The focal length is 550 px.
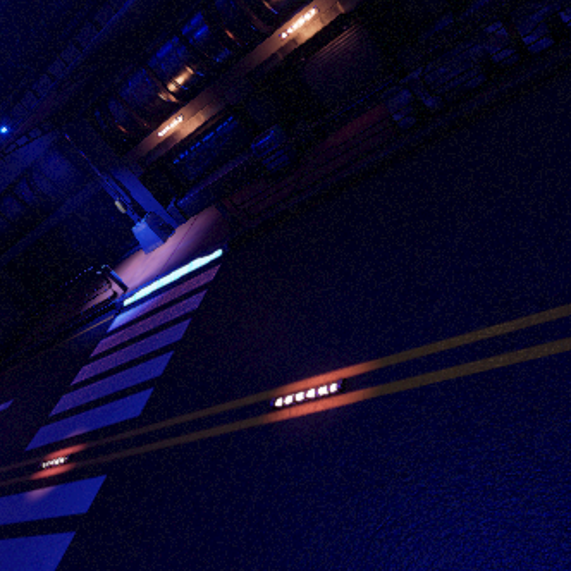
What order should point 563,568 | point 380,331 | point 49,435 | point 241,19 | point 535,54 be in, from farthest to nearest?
1. point 241,19
2. point 49,435
3. point 535,54
4. point 380,331
5. point 563,568

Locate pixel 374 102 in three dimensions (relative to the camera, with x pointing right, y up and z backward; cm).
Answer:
(226, 496, -1538)

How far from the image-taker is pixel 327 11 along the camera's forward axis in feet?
46.4

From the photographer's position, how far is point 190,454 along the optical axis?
8.21 metres

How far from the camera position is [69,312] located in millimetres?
18764

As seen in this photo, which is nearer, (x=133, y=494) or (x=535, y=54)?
(x=133, y=494)

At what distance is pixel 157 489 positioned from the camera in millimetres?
8034

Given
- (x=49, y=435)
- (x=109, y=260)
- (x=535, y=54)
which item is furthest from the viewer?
(x=109, y=260)

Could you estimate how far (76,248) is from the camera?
2188 cm

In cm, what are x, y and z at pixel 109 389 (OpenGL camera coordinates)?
(-413, -240, -1227)

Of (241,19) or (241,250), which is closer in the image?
(241,250)

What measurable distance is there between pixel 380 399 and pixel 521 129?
5549mm

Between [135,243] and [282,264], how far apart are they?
11.2 meters

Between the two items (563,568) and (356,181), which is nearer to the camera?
(563,568)

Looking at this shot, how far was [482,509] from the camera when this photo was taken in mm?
4940

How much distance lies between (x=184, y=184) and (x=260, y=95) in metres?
4.42

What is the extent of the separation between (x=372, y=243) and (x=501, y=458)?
5132 millimetres

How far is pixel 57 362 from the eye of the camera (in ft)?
55.3

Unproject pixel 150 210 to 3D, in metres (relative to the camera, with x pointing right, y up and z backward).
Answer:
(-4.92, 2.69, -19.18)

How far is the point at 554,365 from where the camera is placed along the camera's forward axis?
18.6 feet

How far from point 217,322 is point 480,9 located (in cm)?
948

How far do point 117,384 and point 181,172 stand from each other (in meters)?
9.15

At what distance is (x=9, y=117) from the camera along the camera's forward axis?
59.6 feet
